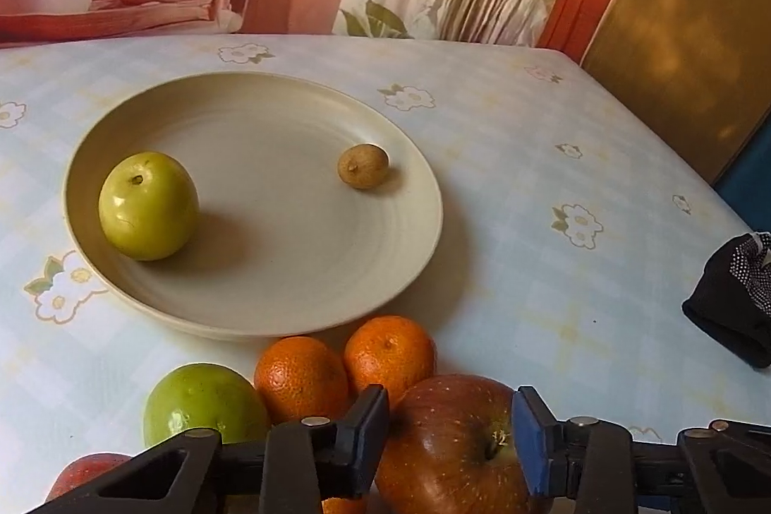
By the rule that equal-sized things look smaller with distance, which of two equal-sized objects at these positions would seem largest, the red apple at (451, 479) or the small brown fruit at (361, 166)? The red apple.
Suppose you tipped the photo onto its side so its top edge faced right. Which of the small brown fruit at (361, 166) or the red apple would sit nearer the left edge? The red apple.
If paint floods the photo upward from the bottom, does the red apple stay clear of it longer than the small brown fruit at (361, 166)? No.
Which would hide a larger part of the camera image when carried close to the lens, the beige plate at (287, 252) or the small brown fruit at (361, 166)? The beige plate.
If you ran a tape measure from the lens to each object, which of the small brown fruit at (361, 166) or the red apple would give the smaller reading? The red apple.
